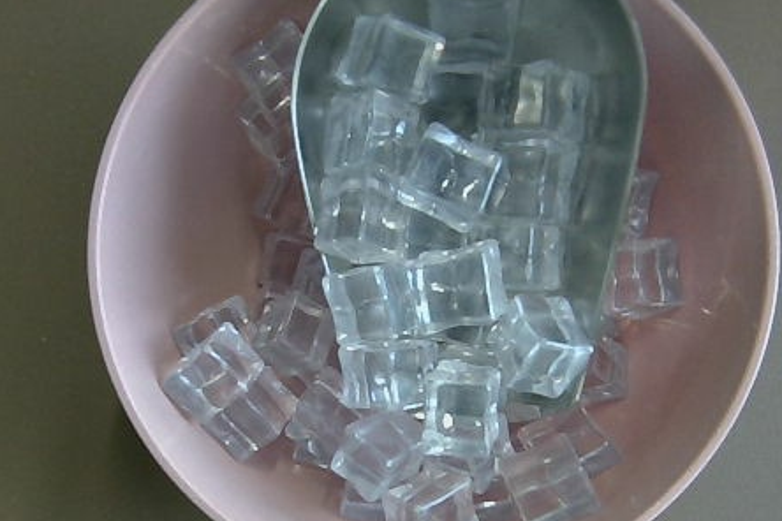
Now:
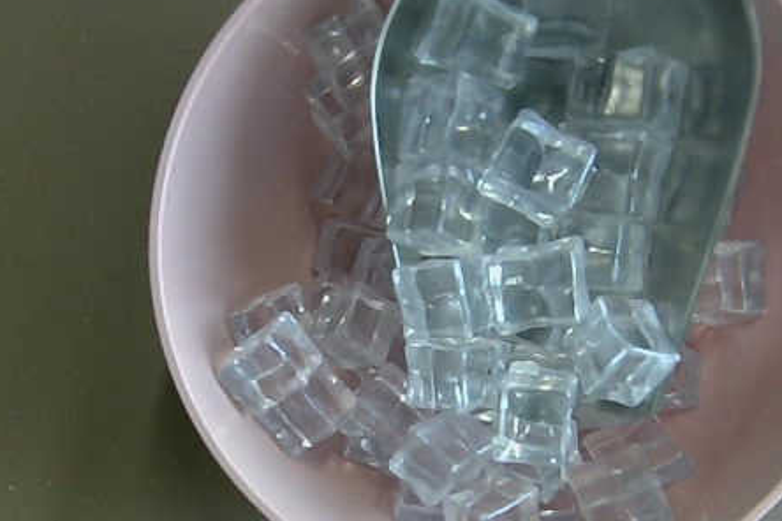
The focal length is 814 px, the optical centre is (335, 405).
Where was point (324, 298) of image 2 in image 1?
[266, 308]
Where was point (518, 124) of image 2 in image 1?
[428, 136]
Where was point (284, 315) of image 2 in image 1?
[224, 326]
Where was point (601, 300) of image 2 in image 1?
[518, 298]
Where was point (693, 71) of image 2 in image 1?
[592, 80]
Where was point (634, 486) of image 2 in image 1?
[562, 473]
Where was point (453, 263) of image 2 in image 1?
[376, 269]
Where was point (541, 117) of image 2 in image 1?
[451, 128]
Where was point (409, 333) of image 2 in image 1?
[342, 338]
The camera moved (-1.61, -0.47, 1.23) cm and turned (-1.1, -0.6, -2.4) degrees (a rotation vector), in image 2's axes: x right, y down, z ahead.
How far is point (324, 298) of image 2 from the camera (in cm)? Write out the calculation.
Same point in image 1: (266, 308)
Lens distortion: small
With the camera's turn undone = (266, 308) rotated by (1.1, 0.6, 2.4) degrees = (279, 290)
Parallax in x = 279 − 324 = -45 px
Pixels from centre = 279 − 335 = -56 px
Depth = (focal length × move right − pixels from centre × move ahead) / parallax = (814 × (-1.61) − (-56) × 1.23) / (-45) = (-1310.54 − (-68.88)) / (-45) = -1241.66 / (-45) = 27.6 cm
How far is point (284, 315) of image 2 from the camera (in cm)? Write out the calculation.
Same point in image 1: (224, 326)
Lens distortion: small
With the camera's turn undone = (224, 326) rotated by (1.1, 0.6, 2.4) degrees = (236, 306)
Parallax in x = 236 − 284 = -48 px
Pixels from centre = 236 − 335 = -99 px
Depth = (focal length × move right − pixels from centre × move ahead) / parallax = (814 × (-1.61) − (-99) × 1.23) / (-48) = (-1310.54 − (-121.77)) / (-48) = -1188.77 / (-48) = 24.8 cm
